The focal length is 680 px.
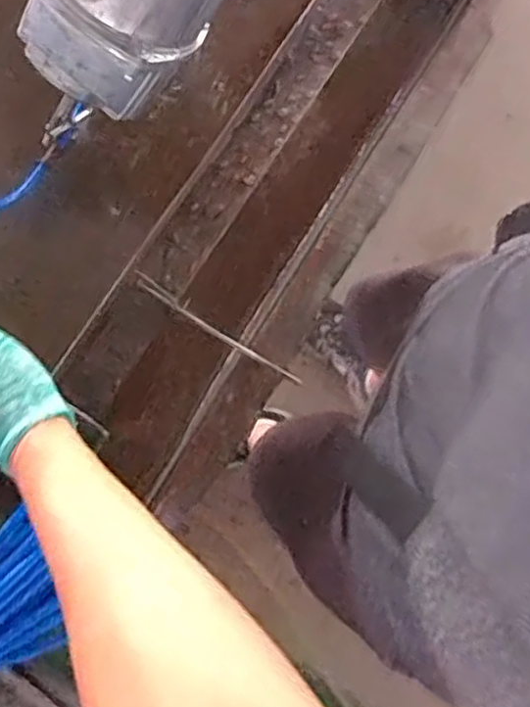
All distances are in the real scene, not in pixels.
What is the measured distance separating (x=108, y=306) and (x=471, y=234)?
1091mm

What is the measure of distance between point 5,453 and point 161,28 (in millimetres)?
302

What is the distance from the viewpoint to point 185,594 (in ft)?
1.232

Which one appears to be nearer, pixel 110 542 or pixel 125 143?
pixel 110 542

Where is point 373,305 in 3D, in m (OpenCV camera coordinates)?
(0.111, -0.059, 0.777)

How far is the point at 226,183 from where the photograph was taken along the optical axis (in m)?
0.598

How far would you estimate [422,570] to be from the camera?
1.177ft

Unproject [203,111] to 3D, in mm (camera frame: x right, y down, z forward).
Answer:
(-62, -247, 665)

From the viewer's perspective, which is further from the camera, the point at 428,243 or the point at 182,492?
the point at 428,243

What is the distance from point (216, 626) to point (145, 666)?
4.0cm

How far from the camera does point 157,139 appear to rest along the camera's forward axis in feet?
2.176

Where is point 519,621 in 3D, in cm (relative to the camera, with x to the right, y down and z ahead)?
(8.7, 9.0, 30.0)

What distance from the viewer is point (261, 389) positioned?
603 millimetres

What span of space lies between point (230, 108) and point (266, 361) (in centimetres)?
26.7

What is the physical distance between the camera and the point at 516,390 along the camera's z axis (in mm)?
372

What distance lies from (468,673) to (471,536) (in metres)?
0.052

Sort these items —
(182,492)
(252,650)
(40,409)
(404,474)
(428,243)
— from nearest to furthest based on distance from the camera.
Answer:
(252,650) → (40,409) → (404,474) → (182,492) → (428,243)

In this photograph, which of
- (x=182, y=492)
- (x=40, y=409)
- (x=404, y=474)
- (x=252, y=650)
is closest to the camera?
(x=252, y=650)

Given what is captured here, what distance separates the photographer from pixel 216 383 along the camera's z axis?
60.0 cm

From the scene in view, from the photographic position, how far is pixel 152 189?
675 millimetres

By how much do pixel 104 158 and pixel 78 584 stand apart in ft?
1.381

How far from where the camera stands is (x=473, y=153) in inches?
59.40
